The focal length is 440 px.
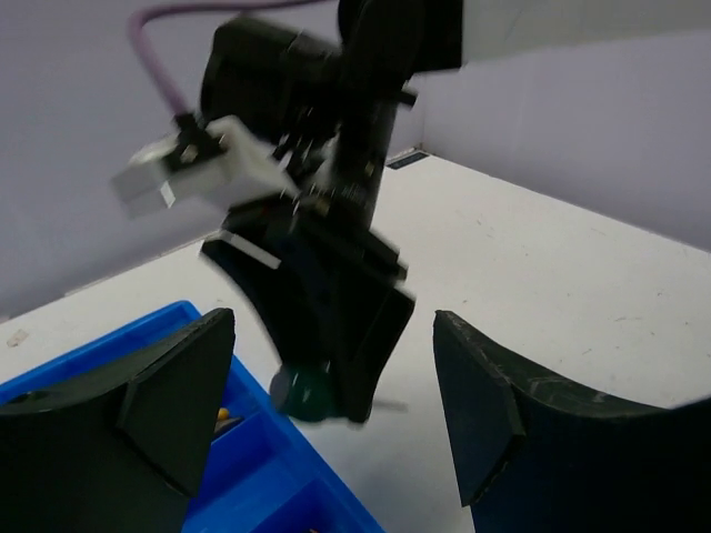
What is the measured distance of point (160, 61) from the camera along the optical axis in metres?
0.616

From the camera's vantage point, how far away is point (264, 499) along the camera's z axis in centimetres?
38.2

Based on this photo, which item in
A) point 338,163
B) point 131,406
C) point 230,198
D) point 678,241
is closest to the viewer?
point 131,406

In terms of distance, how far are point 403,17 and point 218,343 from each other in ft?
0.571

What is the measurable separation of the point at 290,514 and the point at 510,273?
44.2 centimetres

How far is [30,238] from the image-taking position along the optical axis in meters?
0.610

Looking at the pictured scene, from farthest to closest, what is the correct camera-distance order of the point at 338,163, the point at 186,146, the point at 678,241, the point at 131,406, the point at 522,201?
1. the point at 522,201
2. the point at 678,241
3. the point at 338,163
4. the point at 186,146
5. the point at 131,406

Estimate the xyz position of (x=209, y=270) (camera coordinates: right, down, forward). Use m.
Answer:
(-0.212, 0.000, 0.670)

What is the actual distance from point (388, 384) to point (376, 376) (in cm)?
23.9

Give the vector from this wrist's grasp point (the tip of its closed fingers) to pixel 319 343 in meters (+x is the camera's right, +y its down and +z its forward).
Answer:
(-0.010, 0.024, 0.096)

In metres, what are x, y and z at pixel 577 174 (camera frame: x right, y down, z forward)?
(0.427, -0.178, 0.803)

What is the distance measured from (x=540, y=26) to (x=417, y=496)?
36.4 cm

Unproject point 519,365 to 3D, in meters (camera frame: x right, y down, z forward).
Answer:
(0.037, 0.020, 0.093)

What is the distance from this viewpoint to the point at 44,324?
0.591 meters

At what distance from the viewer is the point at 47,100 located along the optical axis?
0.552m

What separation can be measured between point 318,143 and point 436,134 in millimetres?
837

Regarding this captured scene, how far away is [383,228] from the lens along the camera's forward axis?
2.430 ft

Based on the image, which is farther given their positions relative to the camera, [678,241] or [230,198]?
[678,241]

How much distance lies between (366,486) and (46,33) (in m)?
0.629

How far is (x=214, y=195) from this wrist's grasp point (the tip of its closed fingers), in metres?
0.109

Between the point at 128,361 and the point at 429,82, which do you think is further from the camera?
the point at 429,82

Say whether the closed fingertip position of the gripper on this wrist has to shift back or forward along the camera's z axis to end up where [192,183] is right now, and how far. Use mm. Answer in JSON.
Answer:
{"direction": "forward", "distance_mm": 41}

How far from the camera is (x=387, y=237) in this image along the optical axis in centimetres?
71.7

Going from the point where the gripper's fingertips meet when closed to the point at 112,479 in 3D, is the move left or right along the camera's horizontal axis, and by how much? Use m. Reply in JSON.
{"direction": "left", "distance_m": 0.036}

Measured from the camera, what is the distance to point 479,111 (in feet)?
2.978

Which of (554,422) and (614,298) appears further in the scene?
(614,298)

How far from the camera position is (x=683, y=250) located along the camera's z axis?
64.3 cm
